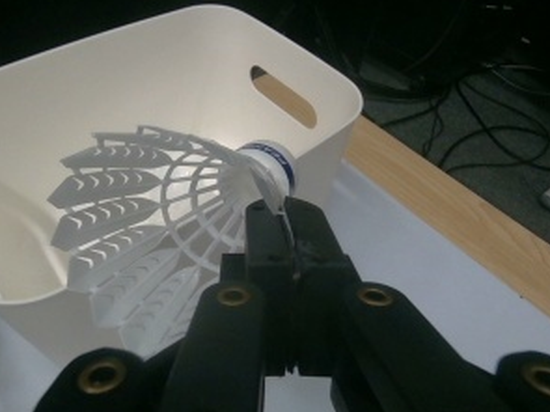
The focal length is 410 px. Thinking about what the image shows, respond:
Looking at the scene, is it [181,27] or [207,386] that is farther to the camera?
[181,27]

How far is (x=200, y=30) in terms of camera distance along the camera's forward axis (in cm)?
34.6

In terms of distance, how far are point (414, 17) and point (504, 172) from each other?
595mm

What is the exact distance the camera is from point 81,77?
30.2 centimetres

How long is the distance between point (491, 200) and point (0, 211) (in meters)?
1.37

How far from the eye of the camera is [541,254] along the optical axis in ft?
1.39

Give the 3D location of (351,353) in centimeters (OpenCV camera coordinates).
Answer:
(1.2, 2.4, 6.7)

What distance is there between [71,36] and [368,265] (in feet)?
3.91

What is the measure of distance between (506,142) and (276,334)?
5.501 ft

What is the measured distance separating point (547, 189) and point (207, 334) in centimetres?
159.9

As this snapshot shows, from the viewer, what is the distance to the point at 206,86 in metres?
0.39

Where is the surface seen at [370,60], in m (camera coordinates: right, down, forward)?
(0.387, -0.601, 1.719)

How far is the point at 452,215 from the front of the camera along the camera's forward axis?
44.4 cm

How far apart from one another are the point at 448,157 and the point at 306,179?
4.314ft

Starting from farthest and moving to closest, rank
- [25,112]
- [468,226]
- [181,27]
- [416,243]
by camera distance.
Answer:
[468,226]
[416,243]
[181,27]
[25,112]

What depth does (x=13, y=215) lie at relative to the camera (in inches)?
12.69

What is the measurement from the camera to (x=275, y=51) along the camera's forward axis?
0.33 metres

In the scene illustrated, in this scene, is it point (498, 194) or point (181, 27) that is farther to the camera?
point (498, 194)

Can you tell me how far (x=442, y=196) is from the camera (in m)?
0.46

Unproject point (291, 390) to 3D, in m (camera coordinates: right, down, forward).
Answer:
(0.011, 0.134, 0.294)

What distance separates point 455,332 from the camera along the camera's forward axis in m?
0.34

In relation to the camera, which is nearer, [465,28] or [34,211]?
[34,211]

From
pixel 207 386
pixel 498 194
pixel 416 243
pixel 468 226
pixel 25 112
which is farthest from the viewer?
pixel 498 194
